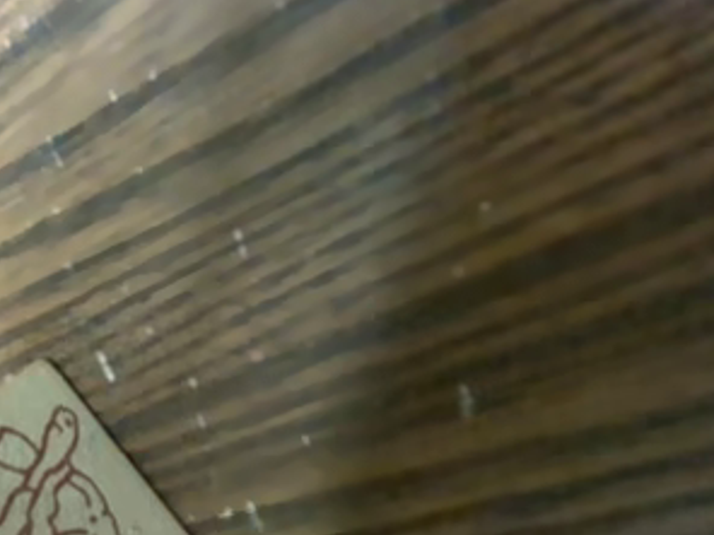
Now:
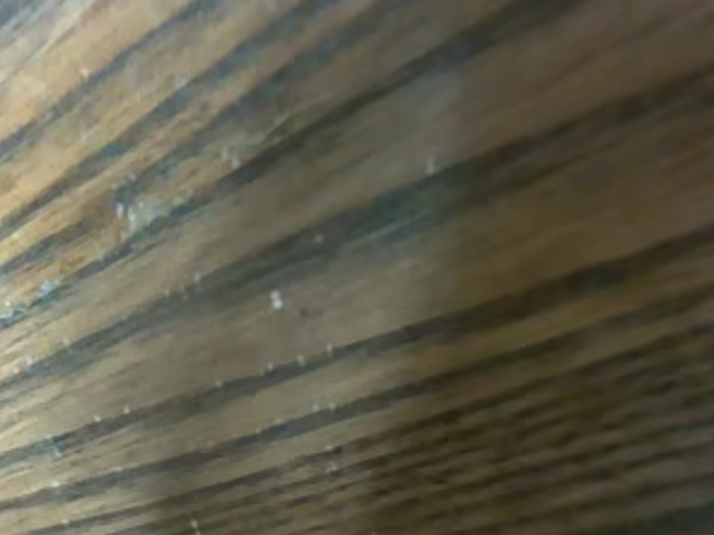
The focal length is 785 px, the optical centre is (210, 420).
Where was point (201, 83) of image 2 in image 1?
out of view
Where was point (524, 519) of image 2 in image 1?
[704, 141]
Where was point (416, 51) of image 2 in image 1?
out of view
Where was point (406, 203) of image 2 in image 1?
out of view
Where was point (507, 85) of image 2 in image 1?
out of view
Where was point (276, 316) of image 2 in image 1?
out of view
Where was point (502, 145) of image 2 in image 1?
out of view
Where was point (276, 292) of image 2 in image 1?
out of view
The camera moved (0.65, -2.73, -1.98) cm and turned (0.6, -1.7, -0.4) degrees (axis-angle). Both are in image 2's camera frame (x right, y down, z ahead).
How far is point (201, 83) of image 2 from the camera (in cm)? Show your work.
In image 1: out of view, so can't triangulate
Depth ≈ 6.6 cm
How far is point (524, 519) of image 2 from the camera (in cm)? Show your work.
In image 1: (704, 141)
Lens distortion: small
Without the rotation = (704, 141) rotated by (-0.6, 1.7, 0.4) degrees = (737, 148)
Disparity in y = 148 - 519 = -371 px
Pixels from centre = 148 - 420 = -272 px
Depth = (focal length · move down - pixels from centre · move ahead) / disparity = (785 · (-2.73) - (-272) · (-1.98)) / (-371) = (-2143.05 - 538.56) / (-371) = -2681.61 / (-371) = 7.2 cm
